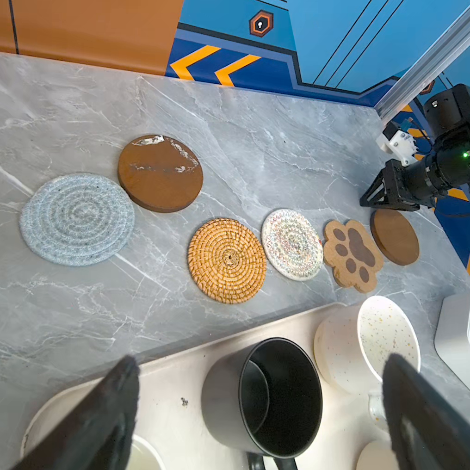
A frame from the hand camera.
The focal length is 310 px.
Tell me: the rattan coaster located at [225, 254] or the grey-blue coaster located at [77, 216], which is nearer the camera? The grey-blue coaster.
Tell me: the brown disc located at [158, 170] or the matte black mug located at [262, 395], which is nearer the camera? The matte black mug.
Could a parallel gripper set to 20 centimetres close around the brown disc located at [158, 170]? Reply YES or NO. YES.
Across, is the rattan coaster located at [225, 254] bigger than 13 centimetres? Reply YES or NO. NO.
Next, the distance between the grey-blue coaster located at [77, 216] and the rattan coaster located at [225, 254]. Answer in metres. 0.174 metres.
